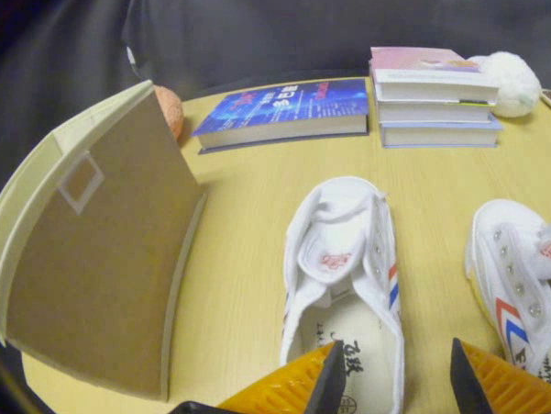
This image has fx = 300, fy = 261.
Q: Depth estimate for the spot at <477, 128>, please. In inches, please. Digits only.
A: 12.5
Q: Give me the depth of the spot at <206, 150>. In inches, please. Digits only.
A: 18.8
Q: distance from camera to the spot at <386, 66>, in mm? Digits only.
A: 375
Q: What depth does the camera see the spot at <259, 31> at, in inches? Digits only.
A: 26.4
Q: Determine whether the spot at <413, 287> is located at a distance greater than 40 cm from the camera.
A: No
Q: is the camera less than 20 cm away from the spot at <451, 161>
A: No
